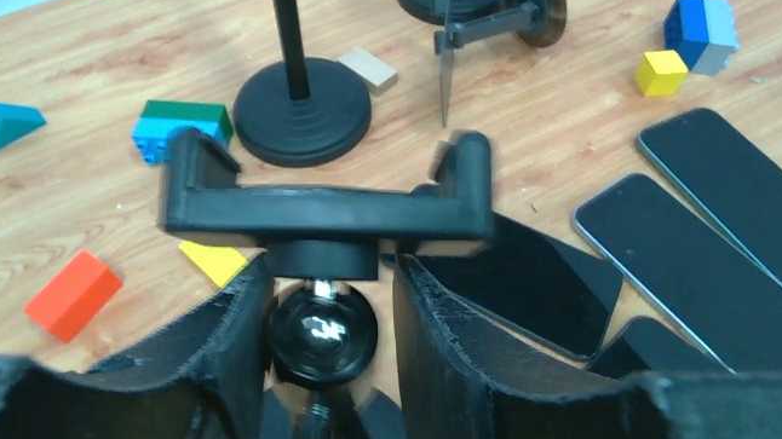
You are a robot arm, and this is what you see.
What distance is the stand at [300, 110] from the camera at? -> The camera is 40.9 cm from the stand at [300, 110].
Does the phone at [749, 198] lie closer than 20 cm to the tips of the claw? -> no
By how much, and which way, is the stand at [300, 110] off to the side of the gripper? -> Best guess: 3.1 cm left.
